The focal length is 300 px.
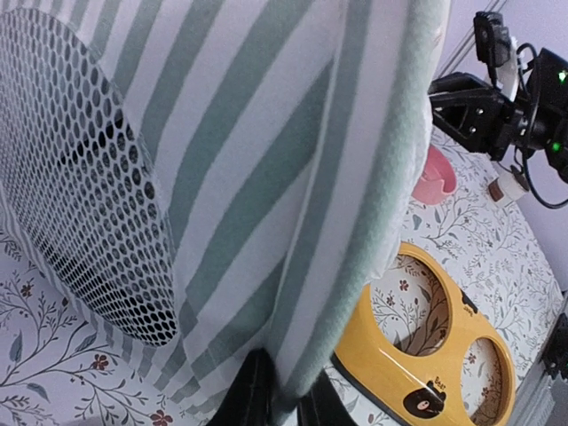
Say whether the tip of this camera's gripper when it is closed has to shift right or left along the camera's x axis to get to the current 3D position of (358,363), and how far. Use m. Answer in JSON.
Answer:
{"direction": "right", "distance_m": 0.079}

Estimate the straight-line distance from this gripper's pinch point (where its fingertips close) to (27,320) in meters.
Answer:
0.277

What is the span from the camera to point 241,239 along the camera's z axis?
0.081 metres

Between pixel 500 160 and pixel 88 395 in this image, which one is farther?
pixel 500 160

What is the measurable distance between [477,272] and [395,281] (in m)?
0.204

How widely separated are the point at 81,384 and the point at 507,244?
2.447 ft

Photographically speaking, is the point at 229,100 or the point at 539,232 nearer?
the point at 229,100

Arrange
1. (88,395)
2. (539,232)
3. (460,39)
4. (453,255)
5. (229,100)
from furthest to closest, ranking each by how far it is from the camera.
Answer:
(460,39) > (539,232) > (453,255) > (88,395) > (229,100)

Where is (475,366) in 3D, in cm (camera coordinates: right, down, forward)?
(28.7, 23.4, 34.3)

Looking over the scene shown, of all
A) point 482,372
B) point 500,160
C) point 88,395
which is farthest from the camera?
point 482,372

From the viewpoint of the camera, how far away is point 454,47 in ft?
2.304

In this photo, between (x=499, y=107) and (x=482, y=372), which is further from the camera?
(x=482, y=372)

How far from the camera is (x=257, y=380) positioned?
0.071m

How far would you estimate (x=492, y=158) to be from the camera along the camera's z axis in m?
0.260

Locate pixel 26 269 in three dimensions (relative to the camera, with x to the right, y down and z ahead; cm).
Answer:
(-26.2, 6.2, 23.0)

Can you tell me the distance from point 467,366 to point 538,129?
0.332 meters

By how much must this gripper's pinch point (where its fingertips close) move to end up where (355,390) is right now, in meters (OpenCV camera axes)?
(0.080, 0.146, 0.188)

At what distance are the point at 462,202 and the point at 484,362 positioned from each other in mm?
311

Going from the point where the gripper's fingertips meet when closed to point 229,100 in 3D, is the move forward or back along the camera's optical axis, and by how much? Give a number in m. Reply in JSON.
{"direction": "back", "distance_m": 0.025}

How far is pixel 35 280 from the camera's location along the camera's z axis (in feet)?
0.752

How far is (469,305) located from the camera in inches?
13.38

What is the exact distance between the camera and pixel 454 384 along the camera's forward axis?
27.0 cm

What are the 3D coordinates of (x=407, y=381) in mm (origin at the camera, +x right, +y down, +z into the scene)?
(132, 181, 263)

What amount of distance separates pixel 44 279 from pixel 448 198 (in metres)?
0.633

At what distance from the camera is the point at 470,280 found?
0.428 m

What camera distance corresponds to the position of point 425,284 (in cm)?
39.1

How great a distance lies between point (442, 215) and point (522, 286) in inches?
10.27
